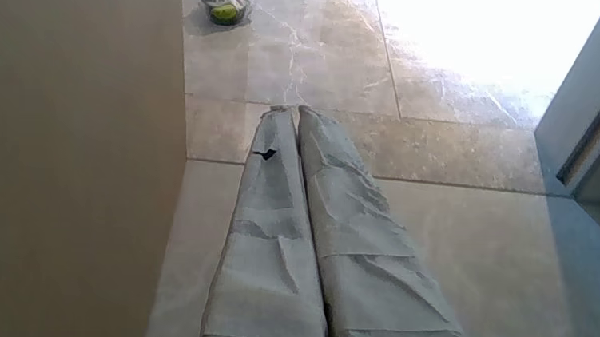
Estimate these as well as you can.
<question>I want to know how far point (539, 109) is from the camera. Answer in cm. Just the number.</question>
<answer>161.1</answer>
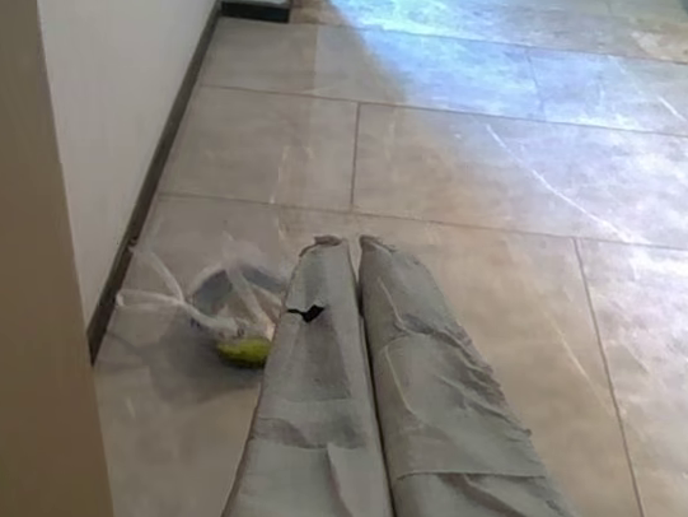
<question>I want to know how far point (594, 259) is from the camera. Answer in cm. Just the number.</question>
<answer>150.3</answer>
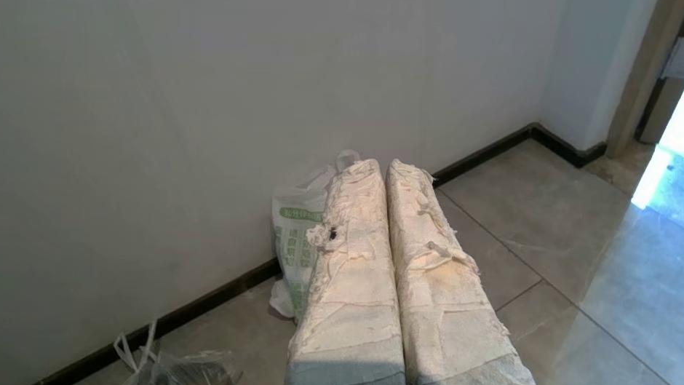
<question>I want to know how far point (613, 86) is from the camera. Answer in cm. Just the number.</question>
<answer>115.7</answer>
